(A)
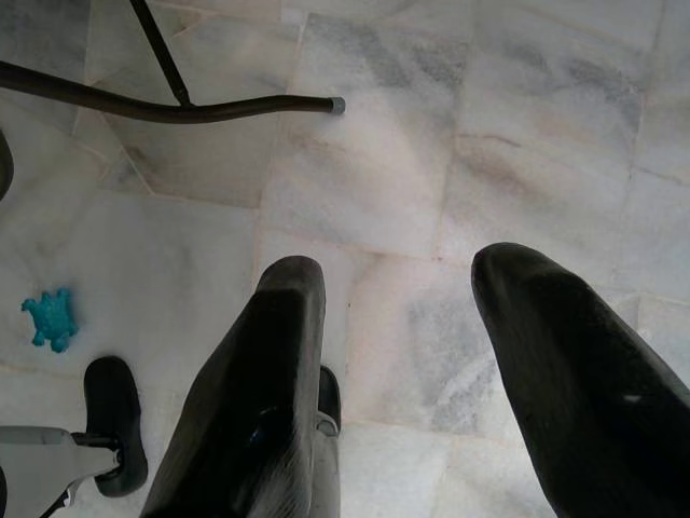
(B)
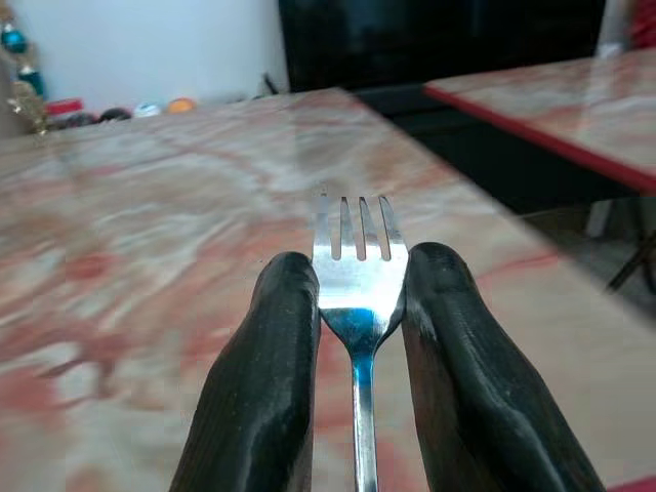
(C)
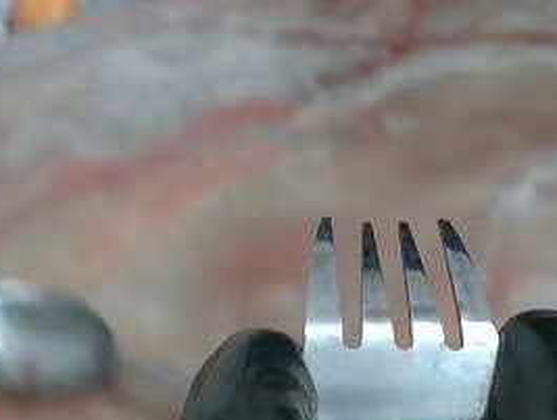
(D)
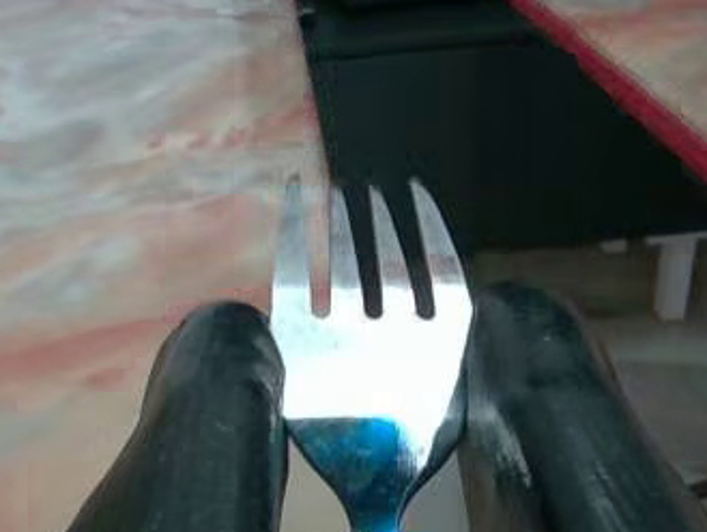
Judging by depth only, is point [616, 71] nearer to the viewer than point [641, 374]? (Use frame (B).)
No
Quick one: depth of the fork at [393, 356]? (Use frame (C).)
0.102 metres
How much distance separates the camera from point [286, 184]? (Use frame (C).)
0.380 metres
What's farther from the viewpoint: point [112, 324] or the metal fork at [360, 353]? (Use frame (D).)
Point [112, 324]
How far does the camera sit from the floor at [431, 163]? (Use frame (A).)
0.684 metres
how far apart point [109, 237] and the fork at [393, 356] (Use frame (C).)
0.279 metres
